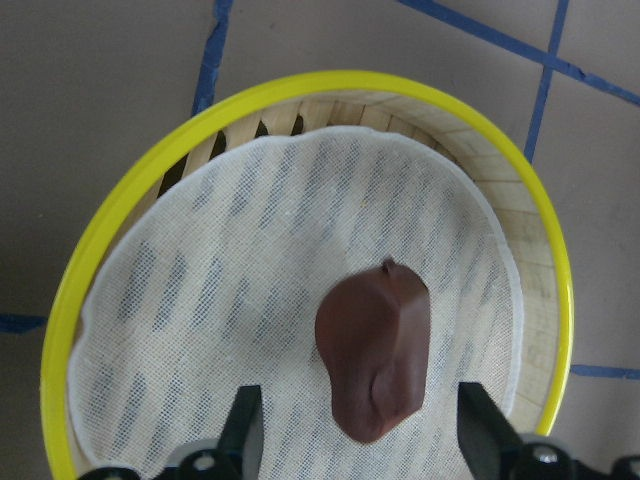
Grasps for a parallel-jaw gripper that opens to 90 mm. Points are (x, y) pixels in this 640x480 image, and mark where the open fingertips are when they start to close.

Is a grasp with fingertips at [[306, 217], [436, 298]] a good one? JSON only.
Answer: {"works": false, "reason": "slips"}

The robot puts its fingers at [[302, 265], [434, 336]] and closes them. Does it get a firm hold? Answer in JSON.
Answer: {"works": true}

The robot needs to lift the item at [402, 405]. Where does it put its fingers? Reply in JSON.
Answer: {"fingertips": [[279, 298], [436, 320]]}

